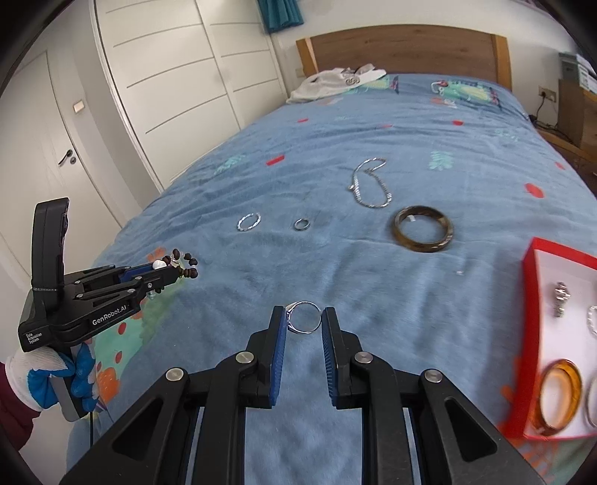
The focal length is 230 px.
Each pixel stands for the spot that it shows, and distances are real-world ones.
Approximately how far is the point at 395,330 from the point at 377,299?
0.036 meters

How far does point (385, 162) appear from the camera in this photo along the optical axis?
0.378 meters

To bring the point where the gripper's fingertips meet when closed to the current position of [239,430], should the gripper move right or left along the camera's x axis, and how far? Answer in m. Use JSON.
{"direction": "left", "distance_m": 0.018}

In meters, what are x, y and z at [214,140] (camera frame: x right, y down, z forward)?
(-0.561, -0.712, 1.232)

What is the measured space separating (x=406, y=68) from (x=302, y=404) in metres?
1.766

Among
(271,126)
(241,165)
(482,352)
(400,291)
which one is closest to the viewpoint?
(482,352)

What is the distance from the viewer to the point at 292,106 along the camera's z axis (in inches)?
42.78

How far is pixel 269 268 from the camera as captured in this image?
274 millimetres

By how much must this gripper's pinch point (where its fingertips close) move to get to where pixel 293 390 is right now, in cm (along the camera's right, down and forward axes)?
(-1.0, 7.7, 3.9)

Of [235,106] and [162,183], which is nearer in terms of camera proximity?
[162,183]

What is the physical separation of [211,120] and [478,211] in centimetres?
144.3

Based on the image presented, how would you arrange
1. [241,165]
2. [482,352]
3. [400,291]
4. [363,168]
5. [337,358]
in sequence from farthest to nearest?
[241,165], [363,168], [400,291], [482,352], [337,358]

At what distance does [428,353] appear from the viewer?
153 mm

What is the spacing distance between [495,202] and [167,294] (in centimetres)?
50.5

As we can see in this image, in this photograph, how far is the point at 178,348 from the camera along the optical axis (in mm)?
226

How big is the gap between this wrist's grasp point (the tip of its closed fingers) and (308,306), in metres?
0.095

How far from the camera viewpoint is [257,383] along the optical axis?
2.60 inches

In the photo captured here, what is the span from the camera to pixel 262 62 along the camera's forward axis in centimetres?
134.7

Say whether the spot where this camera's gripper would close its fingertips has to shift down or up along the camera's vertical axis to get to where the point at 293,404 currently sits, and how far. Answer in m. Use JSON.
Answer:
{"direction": "down", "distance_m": 0.086}

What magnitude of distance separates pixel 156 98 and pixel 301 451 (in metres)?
1.416

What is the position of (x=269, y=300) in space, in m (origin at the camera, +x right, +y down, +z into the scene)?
(-0.038, 0.049, 0.243)

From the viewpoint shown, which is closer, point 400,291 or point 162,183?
point 400,291

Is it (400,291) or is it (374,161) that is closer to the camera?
(400,291)

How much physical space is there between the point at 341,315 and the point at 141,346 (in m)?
0.271

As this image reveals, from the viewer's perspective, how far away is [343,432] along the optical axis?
0.437 feet

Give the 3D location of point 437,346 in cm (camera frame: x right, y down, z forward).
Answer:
(10.9, 7.5, 15.4)

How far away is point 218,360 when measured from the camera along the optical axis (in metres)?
0.208
